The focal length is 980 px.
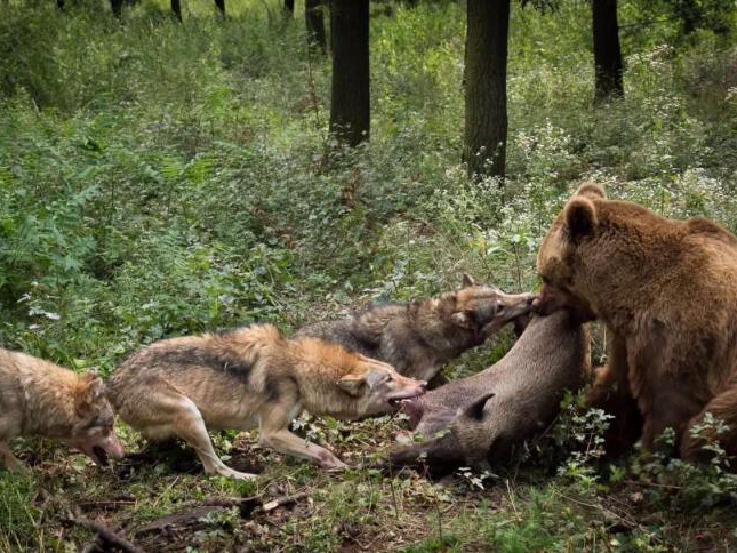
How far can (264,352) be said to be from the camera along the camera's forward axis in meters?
8.01

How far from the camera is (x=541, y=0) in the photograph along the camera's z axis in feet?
50.0

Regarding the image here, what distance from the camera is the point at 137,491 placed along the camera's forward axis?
7.22 metres

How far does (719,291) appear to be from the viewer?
6.51m

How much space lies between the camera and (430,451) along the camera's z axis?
715 cm

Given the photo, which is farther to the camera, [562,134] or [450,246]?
[562,134]

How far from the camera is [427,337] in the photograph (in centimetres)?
904

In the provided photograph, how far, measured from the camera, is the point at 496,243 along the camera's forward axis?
10019 mm

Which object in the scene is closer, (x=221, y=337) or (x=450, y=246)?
(x=221, y=337)

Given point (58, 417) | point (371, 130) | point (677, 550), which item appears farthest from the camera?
point (371, 130)

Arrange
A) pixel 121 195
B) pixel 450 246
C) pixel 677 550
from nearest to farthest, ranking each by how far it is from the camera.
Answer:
pixel 677 550
pixel 450 246
pixel 121 195

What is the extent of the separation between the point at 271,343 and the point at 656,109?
10.1 meters

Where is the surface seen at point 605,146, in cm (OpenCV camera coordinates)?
(377, -207, 1570)

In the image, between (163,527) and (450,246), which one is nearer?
(163,527)

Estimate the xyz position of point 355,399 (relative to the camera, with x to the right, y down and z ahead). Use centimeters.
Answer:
(-10, 101, 805)

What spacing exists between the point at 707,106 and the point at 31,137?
440 inches

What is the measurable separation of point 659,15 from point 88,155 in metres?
14.2

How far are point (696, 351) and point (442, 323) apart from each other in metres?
2.93

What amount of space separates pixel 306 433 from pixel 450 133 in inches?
400

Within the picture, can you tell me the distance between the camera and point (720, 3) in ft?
71.8

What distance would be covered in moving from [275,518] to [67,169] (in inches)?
288

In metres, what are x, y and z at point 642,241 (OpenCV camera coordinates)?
(1.94, -0.25, 6.98)

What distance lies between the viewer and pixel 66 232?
1080 cm
